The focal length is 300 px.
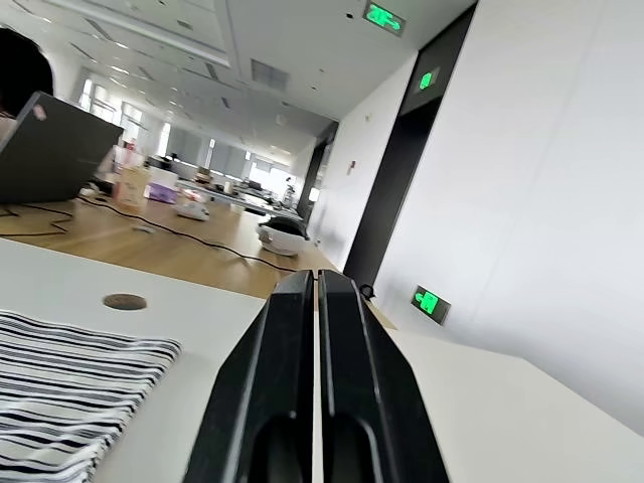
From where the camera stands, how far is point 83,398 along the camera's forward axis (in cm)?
22.0

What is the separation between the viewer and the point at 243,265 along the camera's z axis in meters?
0.72

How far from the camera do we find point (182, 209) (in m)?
1.07

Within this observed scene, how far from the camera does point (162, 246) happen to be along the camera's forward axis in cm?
66.9

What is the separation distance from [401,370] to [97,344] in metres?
0.32

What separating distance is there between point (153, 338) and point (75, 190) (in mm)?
720

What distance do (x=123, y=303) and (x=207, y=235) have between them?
540 millimetres

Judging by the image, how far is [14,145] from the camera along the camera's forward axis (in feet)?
1.73

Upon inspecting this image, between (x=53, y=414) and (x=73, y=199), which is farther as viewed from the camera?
(x=73, y=199)

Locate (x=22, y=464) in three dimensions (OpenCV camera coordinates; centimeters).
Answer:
(-16.5, 11.3, 16.3)

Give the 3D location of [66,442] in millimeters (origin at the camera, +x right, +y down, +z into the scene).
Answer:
(-156, 112, 185)

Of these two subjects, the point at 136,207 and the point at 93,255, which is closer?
the point at 93,255

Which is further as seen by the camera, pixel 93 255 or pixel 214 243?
pixel 214 243

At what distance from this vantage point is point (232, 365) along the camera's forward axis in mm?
61

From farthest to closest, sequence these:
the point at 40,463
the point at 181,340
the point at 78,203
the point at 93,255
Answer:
1. the point at 78,203
2. the point at 93,255
3. the point at 181,340
4. the point at 40,463

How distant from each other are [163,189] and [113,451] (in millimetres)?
1161

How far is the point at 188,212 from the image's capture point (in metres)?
1.08

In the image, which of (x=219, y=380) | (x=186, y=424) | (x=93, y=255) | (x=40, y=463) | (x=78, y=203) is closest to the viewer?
(x=219, y=380)

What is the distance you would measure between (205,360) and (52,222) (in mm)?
516

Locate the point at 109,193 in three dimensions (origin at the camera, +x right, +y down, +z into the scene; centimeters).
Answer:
(-69.7, -22.1, 101.0)

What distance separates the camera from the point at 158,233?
74.6cm

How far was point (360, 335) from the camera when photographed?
6.5 centimetres

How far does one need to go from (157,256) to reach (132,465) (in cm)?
47.4
